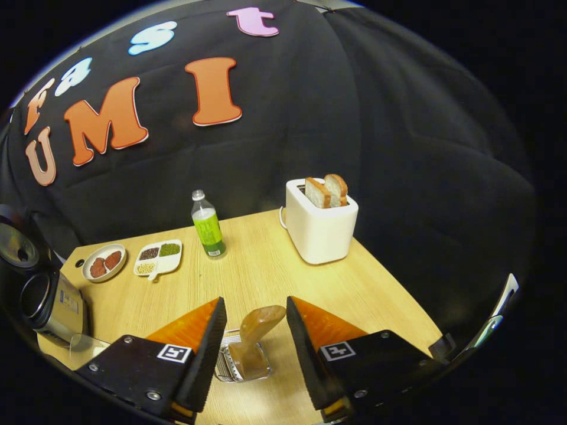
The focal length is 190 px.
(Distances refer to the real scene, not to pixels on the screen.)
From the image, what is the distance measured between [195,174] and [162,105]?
0.30m

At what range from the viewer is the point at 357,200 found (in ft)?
2.70

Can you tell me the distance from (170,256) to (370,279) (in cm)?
53.0

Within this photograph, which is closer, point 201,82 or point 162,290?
point 162,290

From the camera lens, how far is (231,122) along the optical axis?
0.53m

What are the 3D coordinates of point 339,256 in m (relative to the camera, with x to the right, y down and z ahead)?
(0.137, 0.118, 0.432)

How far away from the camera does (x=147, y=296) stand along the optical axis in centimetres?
33.1

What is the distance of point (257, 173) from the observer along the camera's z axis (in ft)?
2.14

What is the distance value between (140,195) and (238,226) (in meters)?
0.39

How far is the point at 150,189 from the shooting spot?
1.775 ft

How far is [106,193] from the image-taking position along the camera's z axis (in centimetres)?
47.1

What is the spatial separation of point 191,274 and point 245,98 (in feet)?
2.03

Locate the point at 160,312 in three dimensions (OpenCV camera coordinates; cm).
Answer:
(-25.9, 25.3, 29.4)

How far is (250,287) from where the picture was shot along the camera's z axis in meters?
0.38

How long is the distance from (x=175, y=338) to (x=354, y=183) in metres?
0.86

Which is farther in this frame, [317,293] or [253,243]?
[253,243]

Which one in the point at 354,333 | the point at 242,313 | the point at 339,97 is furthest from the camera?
the point at 339,97

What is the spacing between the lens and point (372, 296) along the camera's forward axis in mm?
332

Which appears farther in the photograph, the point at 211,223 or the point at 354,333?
the point at 211,223

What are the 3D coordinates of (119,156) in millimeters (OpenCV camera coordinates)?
(-544, -230, 435)

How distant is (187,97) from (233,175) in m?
0.35

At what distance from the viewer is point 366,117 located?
2.085 ft

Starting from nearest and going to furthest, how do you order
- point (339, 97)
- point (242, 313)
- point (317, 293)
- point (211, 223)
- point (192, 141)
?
point (242, 313)
point (317, 293)
point (211, 223)
point (192, 141)
point (339, 97)
